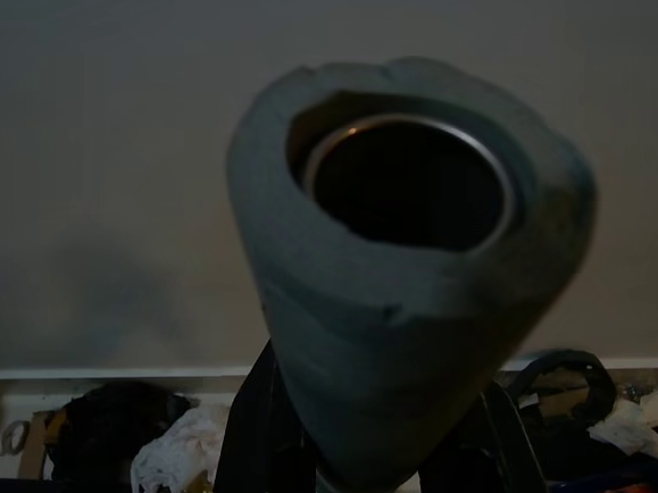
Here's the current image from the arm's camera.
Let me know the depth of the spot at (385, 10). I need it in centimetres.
The distance between the lens and the spot at (385, 10) is 26.8 cm.

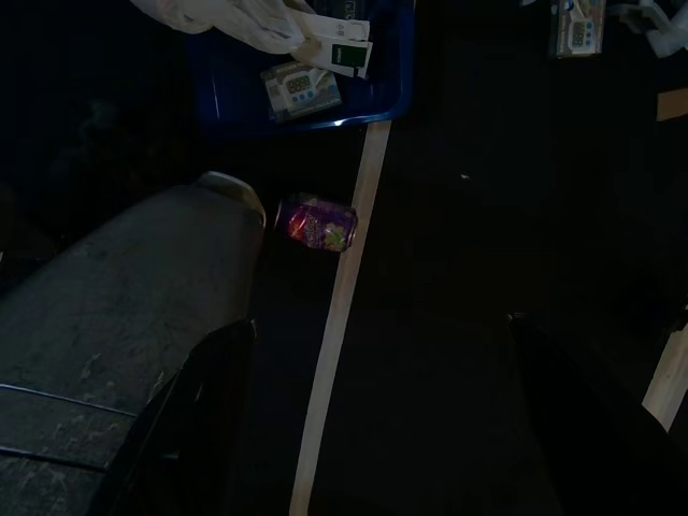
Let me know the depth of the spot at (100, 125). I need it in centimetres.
The distance between the lens and the spot at (100, 125) is 46.1 cm.

